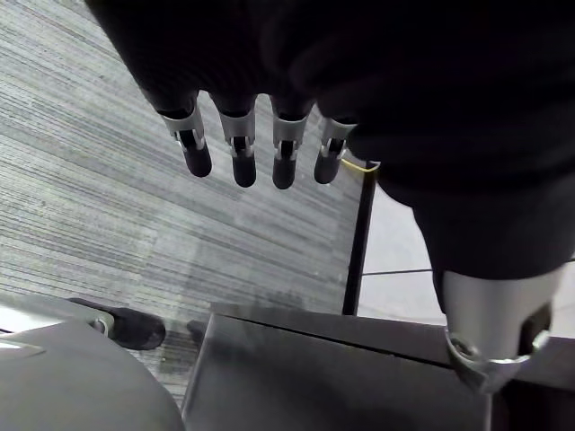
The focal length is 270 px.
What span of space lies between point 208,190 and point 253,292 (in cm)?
26.1

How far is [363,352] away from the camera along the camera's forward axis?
0.136m

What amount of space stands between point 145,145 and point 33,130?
184 millimetres

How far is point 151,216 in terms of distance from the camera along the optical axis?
573 millimetres

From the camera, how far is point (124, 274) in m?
0.533

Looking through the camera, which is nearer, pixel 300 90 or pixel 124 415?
pixel 300 90

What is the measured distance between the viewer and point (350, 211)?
0.861 meters

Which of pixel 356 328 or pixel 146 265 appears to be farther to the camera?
pixel 146 265

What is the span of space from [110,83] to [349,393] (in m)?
0.716

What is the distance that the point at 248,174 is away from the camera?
0.612 ft

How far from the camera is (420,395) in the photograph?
106 mm

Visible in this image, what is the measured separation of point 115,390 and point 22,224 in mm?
570

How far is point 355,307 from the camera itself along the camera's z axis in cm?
76.2

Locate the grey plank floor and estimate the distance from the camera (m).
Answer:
(108, 206), 0.540 m

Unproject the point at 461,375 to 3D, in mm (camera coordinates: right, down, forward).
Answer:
(50, 47, 85)

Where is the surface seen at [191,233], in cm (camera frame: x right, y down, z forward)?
(-23.0, 2.1, 60.7)

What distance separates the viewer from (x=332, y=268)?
0.789m

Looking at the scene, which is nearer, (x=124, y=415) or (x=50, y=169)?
(x=124, y=415)
